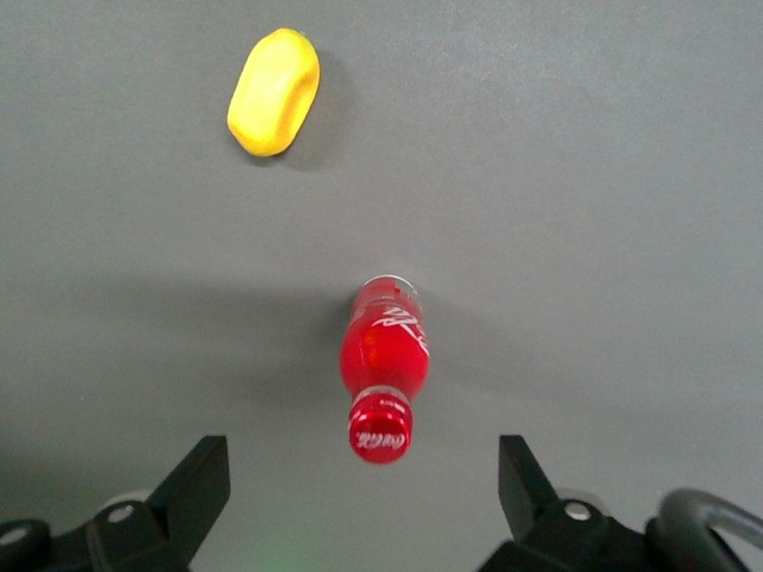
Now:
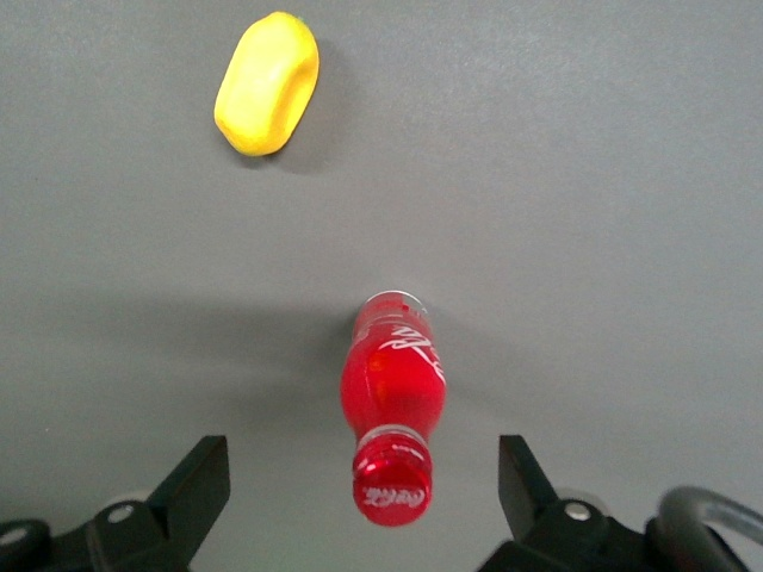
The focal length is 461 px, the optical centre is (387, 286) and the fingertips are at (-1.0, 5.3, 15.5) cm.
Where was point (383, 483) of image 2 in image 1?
[372, 429]
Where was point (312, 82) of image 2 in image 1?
[314, 89]
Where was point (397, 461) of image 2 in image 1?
[384, 413]
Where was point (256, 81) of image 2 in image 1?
[265, 92]
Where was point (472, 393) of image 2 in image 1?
[461, 369]
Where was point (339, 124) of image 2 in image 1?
[338, 126]
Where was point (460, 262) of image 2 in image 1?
[448, 250]
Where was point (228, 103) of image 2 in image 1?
[240, 111]
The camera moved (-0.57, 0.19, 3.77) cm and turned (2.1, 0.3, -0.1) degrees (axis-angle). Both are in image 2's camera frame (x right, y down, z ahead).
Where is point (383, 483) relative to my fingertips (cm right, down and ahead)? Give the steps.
Same point in image 1: (372, 429)
Lens distortion: small
Corrected for the turn = (372, 429) rotated by (-2.1, -0.3, 0.1) degrees = (369, 448)
Parallax in y = 448 - 483 = -35 px
Pixels from centre = 448 - 286 = 162 px
Depth = (focal length * move down - pixels from centre * move ahead) / parallax = (461 * 0.19 - 162 * 3.77) / (-35) = (87.59 - 610.74) / (-35) = -523.15 / (-35) = 14.9 cm
Right of the camera = (x - centre x) * depth / focal length = (383 - 387) * 14.9 / 461 = -0.1 cm
Down from the camera = (y - centre y) * depth / focal length = (483 - 286) * 14.9 / 461 = 6.4 cm
Offset = (right, down, depth) - fingertips = (-0.1, 6.4, 14.9) - (-1.0, 5.3, 15.5) = (0.9, 1.1, -0.6) cm
Between the fingers? maybe
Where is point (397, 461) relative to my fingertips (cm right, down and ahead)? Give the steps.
Same point in image 1: (384, 413)
Lens distortion: small
Corrected for the turn = (384, 413) rotated by (-2.1, -0.3, 0.1) degrees = (381, 431)
Parallax in y = 431 - 461 = -30 px
Pixels from centre = 431 - 286 = 145 px
Depth = (focal length * move down - pixels from centre * move ahead) / parallax = (461 * 0.19 - 145 * 3.77) / (-30) = (87.59 - 546.65) / (-30) = -459.06 / (-30) = 15.3 cm
Right of the camera = (x - centre x) * depth / focal length = (397 - 387) * 15.3 / 461 = 0.3 cm
Down from the camera = (y - centre y) * depth / focal length = (461 - 286) * 15.3 / 461 = 5.8 cm
Offset = (right, down, depth) - fingertips = (0.3, 5.8, 15.3) - (-1.0, 5.3, 15.5) = (1.3, 0.5, -0.2) cm
Between the fingers? yes
